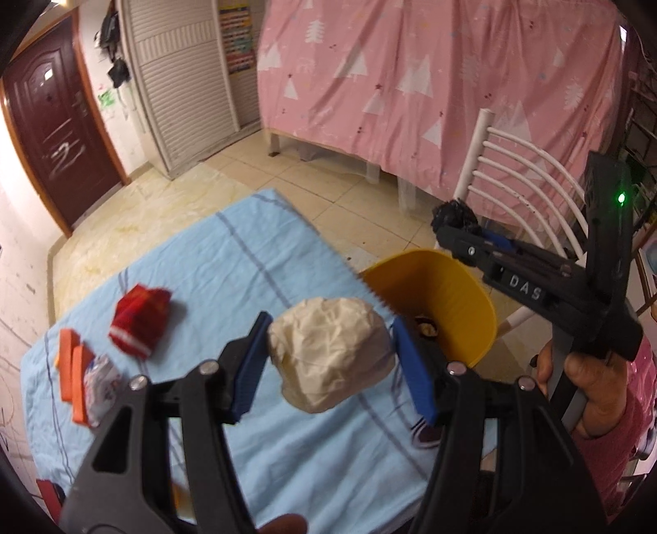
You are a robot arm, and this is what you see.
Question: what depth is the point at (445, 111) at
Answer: The camera is 93.0 cm from the point at (445, 111).

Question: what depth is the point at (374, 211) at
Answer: The camera is 143.5 cm from the point at (374, 211).

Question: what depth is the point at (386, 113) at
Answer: The camera is 112.5 cm from the point at (386, 113).

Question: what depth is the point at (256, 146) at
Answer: The camera is 198.3 cm from the point at (256, 146).

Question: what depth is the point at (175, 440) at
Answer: The camera is 14.6 cm from the point at (175, 440).

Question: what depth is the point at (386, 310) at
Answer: The camera is 23.1 cm from the point at (386, 310).

